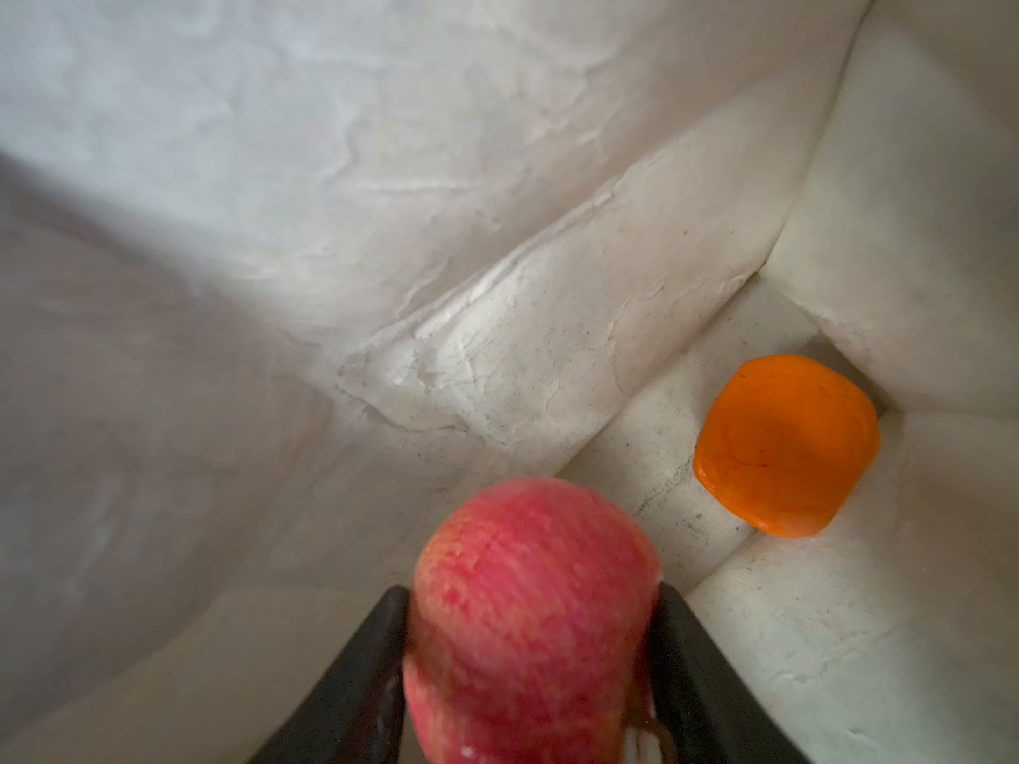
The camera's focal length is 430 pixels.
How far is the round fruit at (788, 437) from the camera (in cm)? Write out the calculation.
Physical span ≈ 6.6 cm
Edge pixels: (735, 515), (835, 371)
Apparent span = √((835 - 735)² + (515 - 371)²) = 175 px
Depth = focal length × physical span / apparent span = 430 × 6.6 / 175 = 16.2 cm
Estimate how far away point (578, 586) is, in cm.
7.9
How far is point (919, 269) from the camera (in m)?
0.139
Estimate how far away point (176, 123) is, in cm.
5.4
